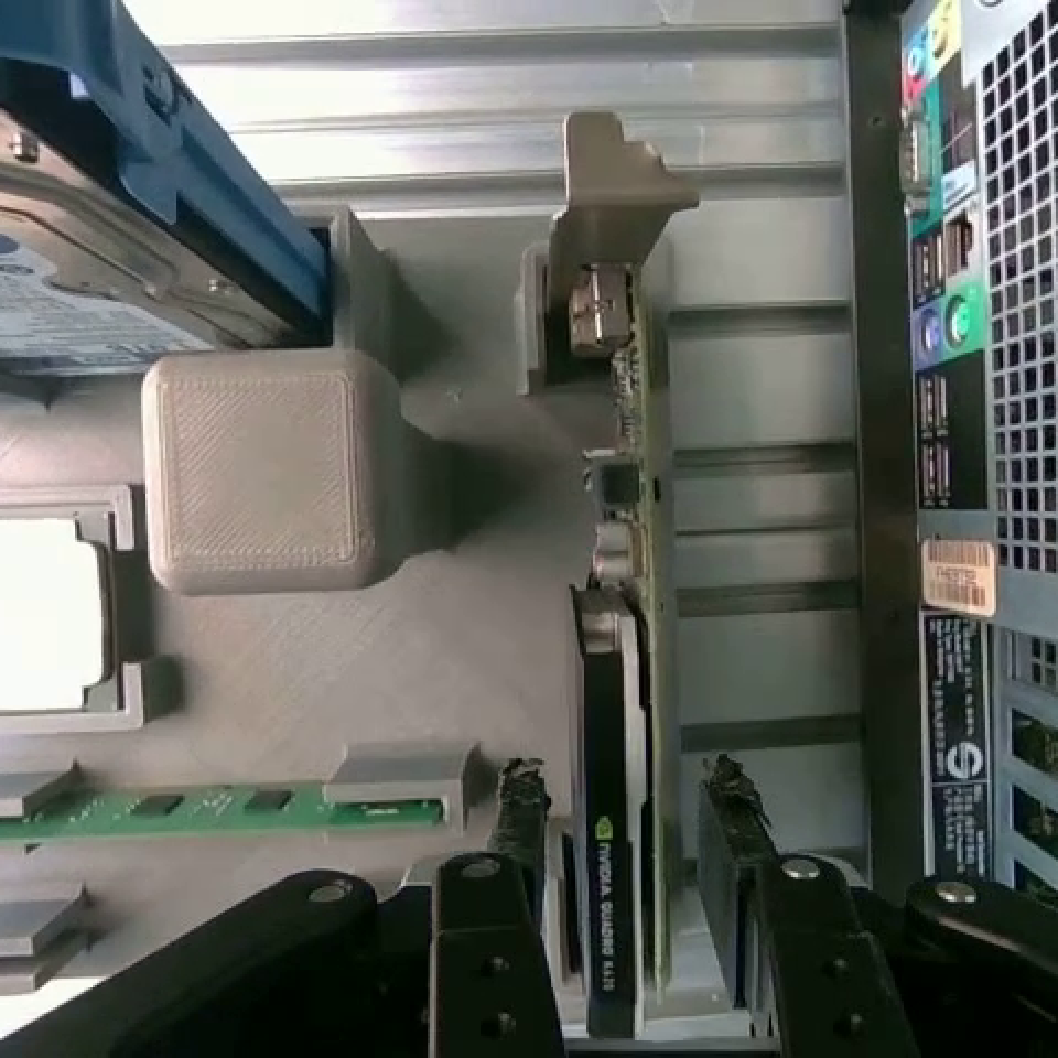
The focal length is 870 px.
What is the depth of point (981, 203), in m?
0.192
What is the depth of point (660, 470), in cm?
16.6
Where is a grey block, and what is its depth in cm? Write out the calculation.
Location: (285, 457)
Endpoints: (281, 351), (293, 589)
Span in the image = √((293 - 281)² + (589 - 351)²) = 238 px
Actual span ≈ 2.8 cm
Distance from the camera = focal length × actual span / span in the image = 870 × 2.8 / 238 = 10.2 cm
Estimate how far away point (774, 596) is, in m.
0.251
